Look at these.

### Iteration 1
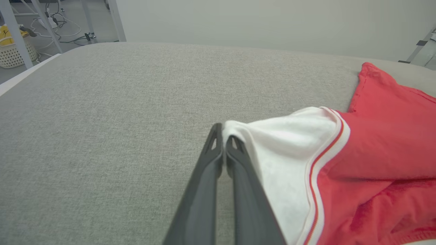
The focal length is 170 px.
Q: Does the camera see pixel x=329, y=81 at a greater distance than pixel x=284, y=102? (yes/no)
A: yes
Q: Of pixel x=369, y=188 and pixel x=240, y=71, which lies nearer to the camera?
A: It looks like pixel x=369, y=188 is nearer.

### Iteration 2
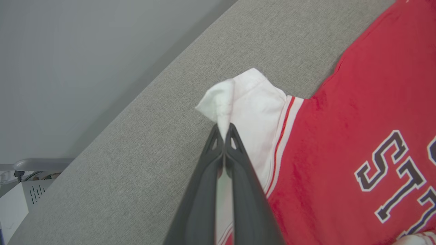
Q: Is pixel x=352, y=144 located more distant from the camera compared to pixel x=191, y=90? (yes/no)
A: no
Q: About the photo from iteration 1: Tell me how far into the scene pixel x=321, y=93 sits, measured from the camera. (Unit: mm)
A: About 268 mm from the camera.
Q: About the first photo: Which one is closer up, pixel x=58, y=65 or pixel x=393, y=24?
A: Should be pixel x=58, y=65.

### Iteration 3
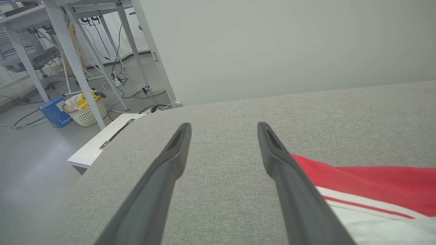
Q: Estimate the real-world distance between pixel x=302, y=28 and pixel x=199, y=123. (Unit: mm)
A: Straight line: 432 mm.
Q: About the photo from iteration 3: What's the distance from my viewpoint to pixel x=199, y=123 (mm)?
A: 356 mm or so.
